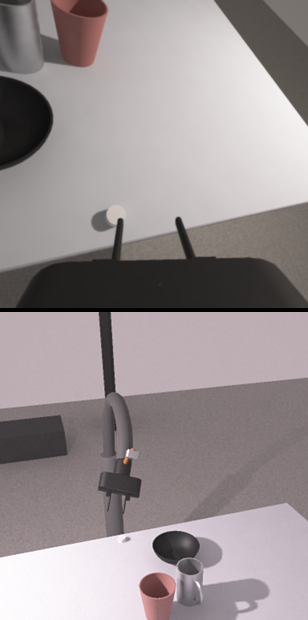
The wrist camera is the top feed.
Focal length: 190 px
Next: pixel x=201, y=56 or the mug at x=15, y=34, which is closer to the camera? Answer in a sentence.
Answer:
When pixel x=201, y=56 and the mug at x=15, y=34 are compared by distance to the camera, the closer is the mug at x=15, y=34.
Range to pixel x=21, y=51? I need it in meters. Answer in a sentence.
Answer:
The estimated depth of pixel x=21, y=51 from the camera is 0.279 m.
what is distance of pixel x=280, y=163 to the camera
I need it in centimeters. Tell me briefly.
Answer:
The camera is separated from pixel x=280, y=163 by 42.7 cm.
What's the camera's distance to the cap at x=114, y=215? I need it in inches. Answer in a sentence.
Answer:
From the viewpoint of this photo, the cap at x=114, y=215 is 9.4 in away.
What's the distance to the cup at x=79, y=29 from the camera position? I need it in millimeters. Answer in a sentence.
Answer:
The cup at x=79, y=29 has a depth from the camera of 296 mm.
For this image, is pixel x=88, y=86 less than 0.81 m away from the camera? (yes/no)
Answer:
yes
